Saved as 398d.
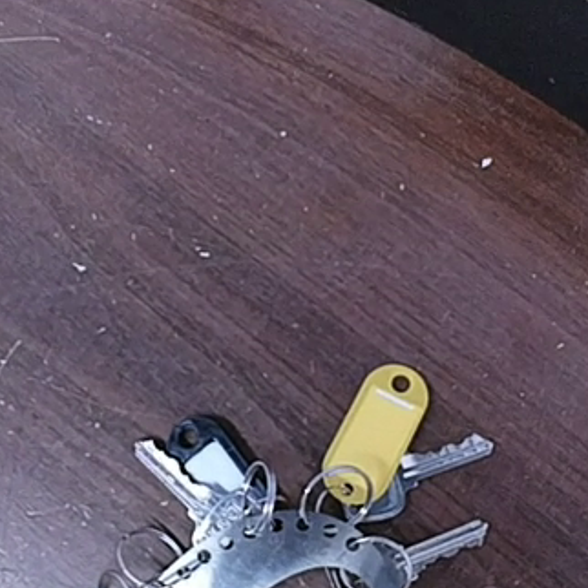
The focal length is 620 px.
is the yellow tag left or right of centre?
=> Right
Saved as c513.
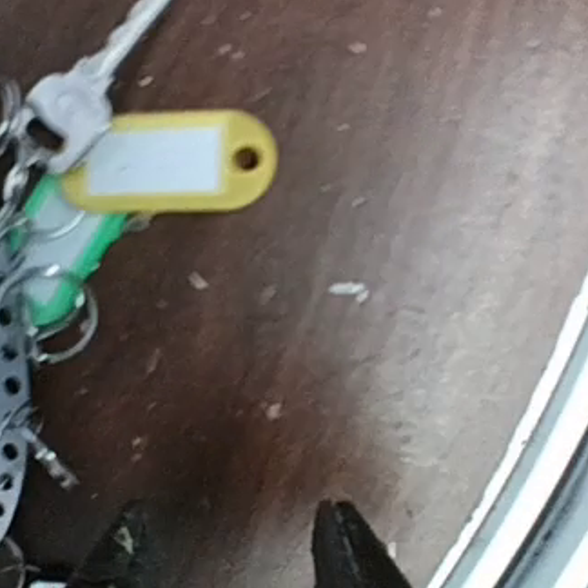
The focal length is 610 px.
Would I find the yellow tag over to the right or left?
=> Left
